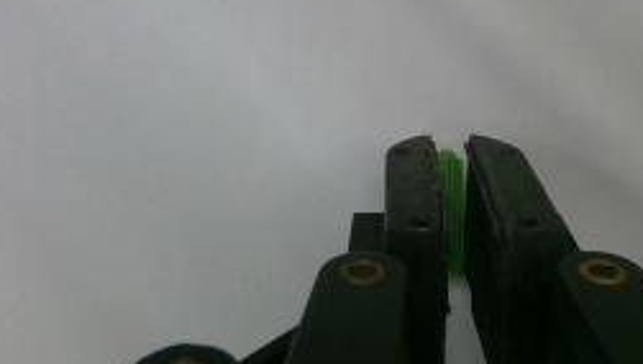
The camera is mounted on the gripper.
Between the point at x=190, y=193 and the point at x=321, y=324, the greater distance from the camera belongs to the point at x=190, y=193.
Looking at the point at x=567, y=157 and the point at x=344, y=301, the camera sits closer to the point at x=344, y=301.
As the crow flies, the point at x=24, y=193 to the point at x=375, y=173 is 74 millimetres.
